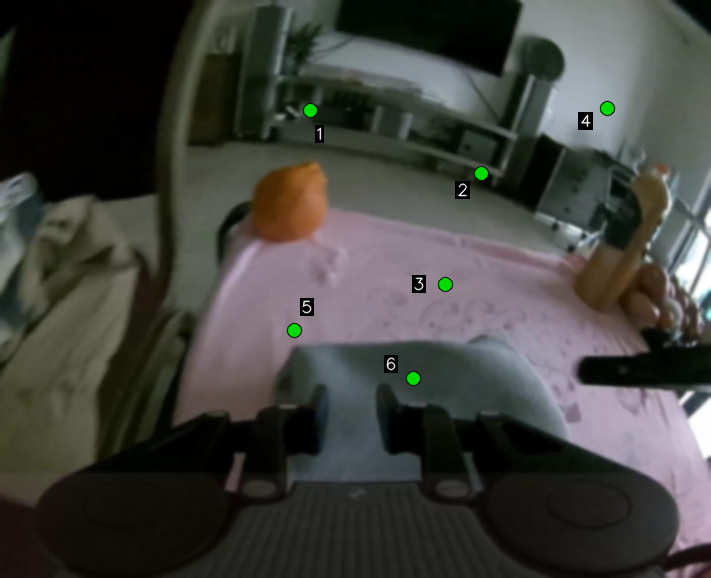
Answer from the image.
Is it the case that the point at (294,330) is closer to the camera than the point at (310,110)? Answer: Yes
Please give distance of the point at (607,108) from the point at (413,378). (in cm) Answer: 303 centimetres
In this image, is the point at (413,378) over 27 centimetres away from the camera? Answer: No
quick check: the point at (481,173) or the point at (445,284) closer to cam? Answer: The point at (445,284)
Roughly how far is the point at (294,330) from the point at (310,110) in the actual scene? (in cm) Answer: 205 centimetres
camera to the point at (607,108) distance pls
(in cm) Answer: 172 centimetres
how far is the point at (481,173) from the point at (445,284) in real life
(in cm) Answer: 215 centimetres
